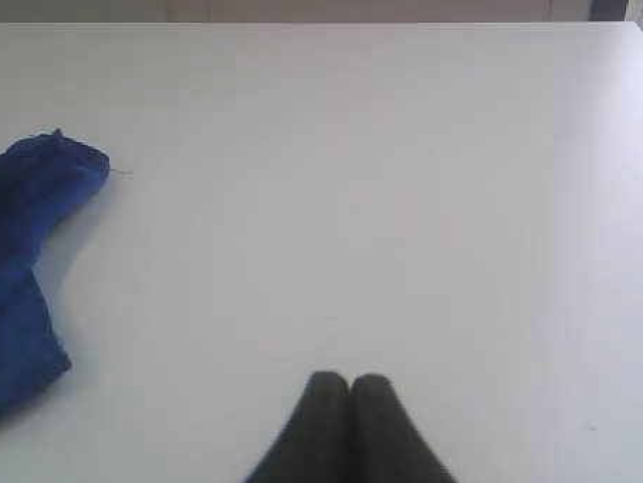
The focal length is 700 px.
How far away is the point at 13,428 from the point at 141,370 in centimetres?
5.7

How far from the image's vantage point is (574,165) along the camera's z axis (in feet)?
1.541

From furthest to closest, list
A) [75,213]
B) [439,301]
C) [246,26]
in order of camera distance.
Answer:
[246,26]
[75,213]
[439,301]

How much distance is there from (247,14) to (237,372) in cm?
57.0

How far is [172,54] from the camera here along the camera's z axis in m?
0.651

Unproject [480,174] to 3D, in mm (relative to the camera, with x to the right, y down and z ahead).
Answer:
(106, -45, 465)

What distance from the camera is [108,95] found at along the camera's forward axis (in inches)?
22.80

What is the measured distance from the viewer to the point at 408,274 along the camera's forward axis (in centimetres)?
38.2

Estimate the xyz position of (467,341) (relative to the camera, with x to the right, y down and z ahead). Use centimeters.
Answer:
(7.1, 4.9, 33.9)

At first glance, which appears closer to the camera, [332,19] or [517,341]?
[517,341]

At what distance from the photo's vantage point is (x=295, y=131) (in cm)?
52.3

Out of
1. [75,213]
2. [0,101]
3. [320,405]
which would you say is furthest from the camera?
[0,101]

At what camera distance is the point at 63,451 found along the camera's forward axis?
0.297 m

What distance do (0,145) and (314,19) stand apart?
0.408m

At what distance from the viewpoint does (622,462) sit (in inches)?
11.09

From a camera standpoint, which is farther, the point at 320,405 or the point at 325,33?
the point at 325,33

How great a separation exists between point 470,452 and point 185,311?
0.161 m

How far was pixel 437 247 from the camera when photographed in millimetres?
400

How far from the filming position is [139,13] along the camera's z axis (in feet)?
2.576

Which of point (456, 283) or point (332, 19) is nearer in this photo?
point (456, 283)

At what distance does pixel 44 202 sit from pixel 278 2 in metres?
0.458

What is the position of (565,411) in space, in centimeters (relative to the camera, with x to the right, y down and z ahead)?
(10.7, 7.4, 30.4)

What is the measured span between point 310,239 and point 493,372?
139 millimetres
